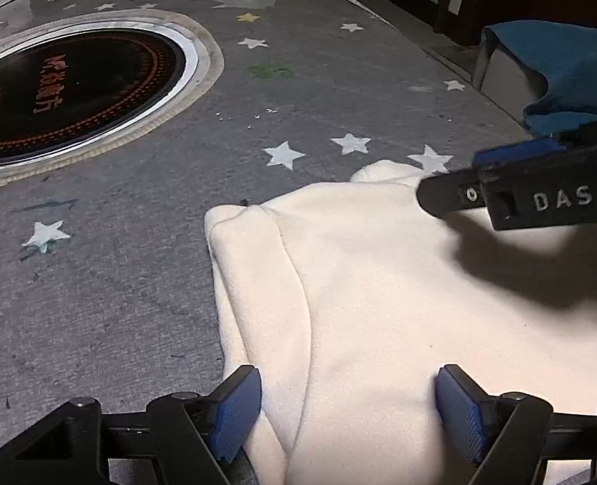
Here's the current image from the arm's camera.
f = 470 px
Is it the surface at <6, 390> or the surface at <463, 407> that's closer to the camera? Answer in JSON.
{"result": "surface at <463, 407>"}
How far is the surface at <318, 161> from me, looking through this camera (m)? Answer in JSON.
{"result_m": 0.274}
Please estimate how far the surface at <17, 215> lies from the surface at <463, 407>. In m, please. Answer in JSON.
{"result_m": 0.243}
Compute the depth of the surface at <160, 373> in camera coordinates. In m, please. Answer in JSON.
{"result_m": 0.175}
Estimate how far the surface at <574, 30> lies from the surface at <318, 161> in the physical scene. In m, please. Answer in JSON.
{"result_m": 1.158}
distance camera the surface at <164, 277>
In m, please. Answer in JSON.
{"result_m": 0.208}
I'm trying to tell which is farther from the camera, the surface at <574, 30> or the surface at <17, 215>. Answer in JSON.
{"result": "surface at <574, 30>"}
